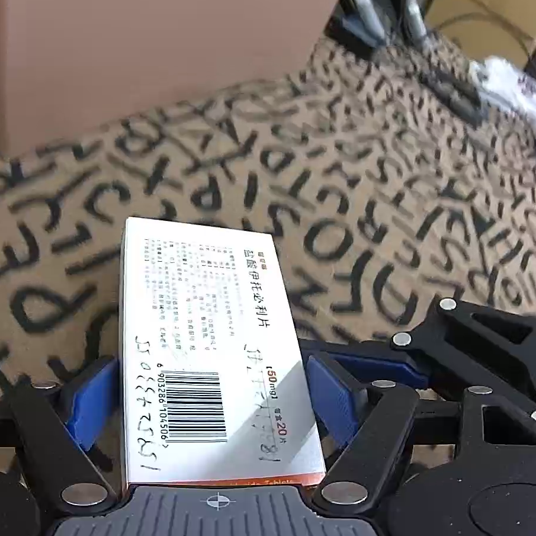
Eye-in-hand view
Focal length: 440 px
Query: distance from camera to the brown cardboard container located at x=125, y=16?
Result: It's about 20.7 centimetres away.
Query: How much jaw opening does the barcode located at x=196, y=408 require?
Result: Around 1.8 centimetres across.
